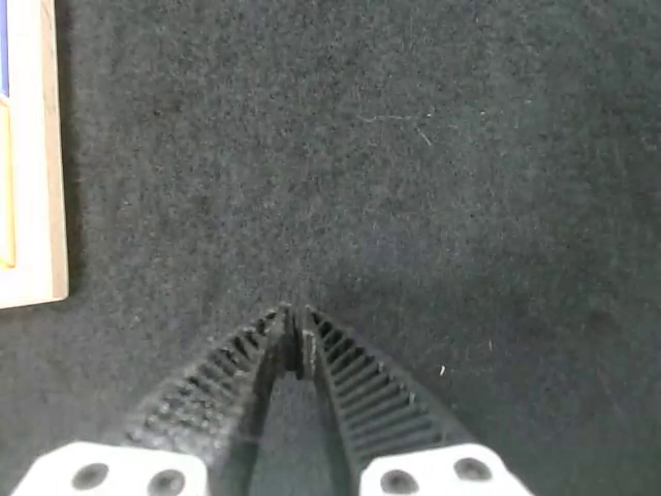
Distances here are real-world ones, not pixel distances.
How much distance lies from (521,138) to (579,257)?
41 mm

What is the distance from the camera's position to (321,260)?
0.484ft

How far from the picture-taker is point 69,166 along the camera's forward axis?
15.3 cm

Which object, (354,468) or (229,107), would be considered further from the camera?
(229,107)

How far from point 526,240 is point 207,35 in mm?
122

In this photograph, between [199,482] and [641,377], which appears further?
[641,377]

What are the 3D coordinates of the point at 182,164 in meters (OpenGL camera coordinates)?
(-0.046, 0.024, -0.152)

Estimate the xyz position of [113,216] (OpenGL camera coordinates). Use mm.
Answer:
(-68, 8, -151)

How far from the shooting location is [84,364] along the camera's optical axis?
0.484 ft

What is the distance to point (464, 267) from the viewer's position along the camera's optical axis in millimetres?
146

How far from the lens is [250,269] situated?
0.148 m

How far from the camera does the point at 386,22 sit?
0.500 ft

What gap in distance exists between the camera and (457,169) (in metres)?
0.148

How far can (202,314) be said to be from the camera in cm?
14.8

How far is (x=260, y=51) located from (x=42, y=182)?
3.13 inches

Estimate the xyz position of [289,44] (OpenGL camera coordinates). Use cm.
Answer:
(-1.1, 6.4, -15.3)

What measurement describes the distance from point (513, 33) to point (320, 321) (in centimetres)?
11.2

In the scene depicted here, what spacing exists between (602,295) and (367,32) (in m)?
0.110

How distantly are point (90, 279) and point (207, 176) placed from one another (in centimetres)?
4.9

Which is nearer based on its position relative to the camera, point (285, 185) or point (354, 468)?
point (354, 468)

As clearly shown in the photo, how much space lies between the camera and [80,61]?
0.156m
